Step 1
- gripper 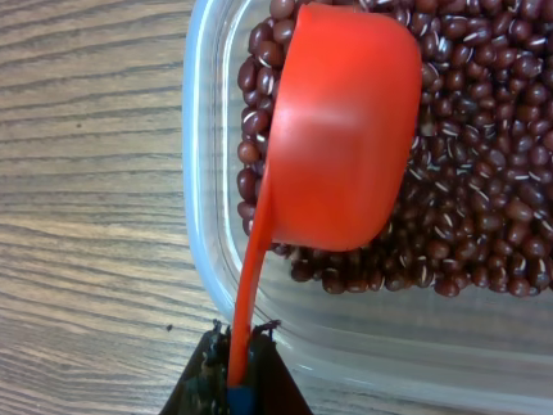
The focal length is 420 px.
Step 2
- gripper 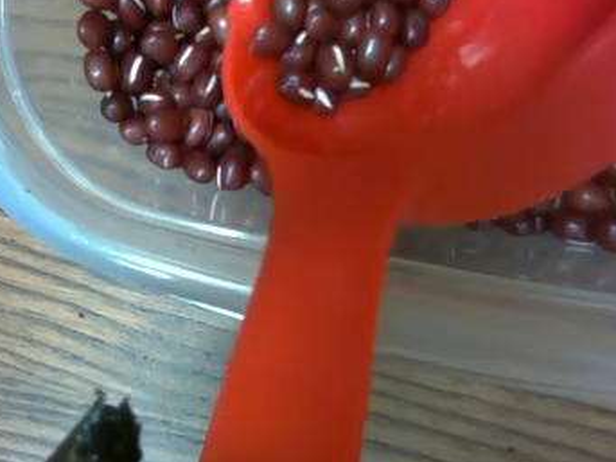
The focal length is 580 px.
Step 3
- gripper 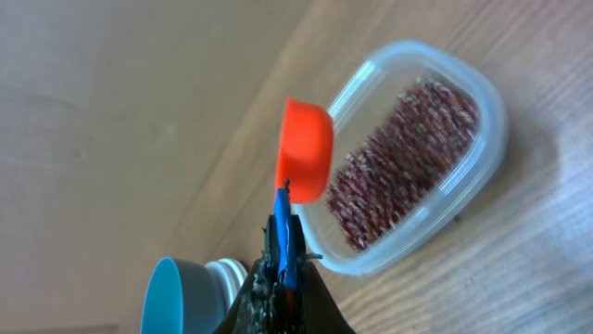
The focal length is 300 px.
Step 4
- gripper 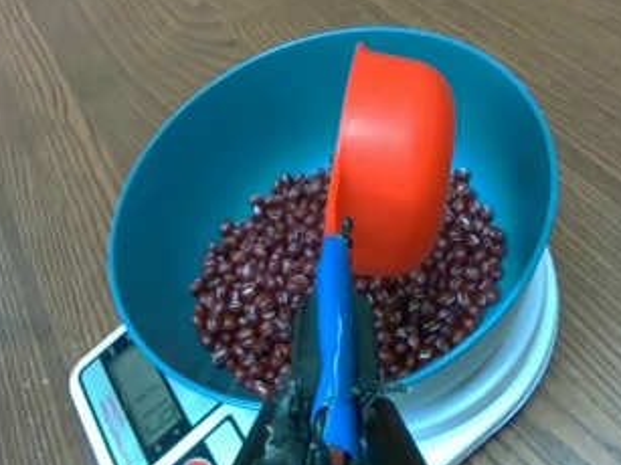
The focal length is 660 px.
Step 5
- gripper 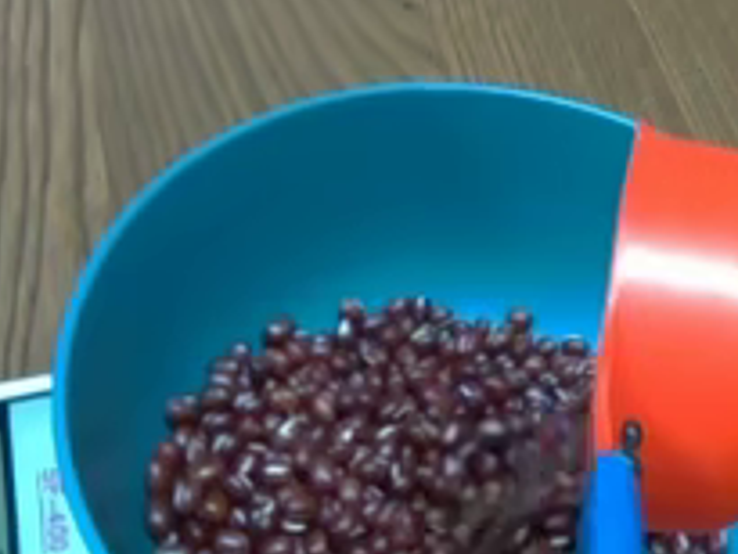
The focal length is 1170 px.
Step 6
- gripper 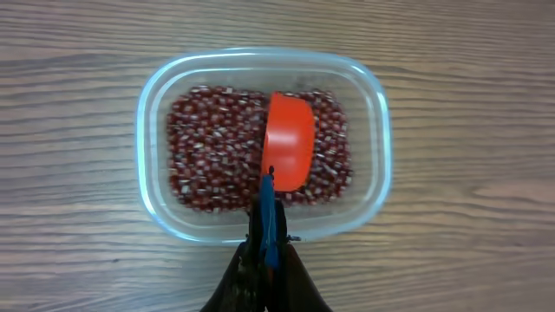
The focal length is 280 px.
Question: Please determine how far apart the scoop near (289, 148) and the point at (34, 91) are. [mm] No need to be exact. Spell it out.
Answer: Two hundred six millimetres

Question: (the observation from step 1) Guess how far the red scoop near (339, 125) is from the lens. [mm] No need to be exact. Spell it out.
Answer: Ninety-two millimetres

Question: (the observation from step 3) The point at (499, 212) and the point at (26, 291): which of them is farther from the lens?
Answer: The point at (26, 291)

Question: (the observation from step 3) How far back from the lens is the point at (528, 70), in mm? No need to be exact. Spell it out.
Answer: Two hundred four millimetres

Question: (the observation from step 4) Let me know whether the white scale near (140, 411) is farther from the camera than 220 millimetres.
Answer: Yes

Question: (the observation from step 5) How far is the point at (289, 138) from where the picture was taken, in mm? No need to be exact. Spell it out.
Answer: Two hundred seventy-three millimetres

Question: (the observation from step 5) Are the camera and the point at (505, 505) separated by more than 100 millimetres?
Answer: Yes

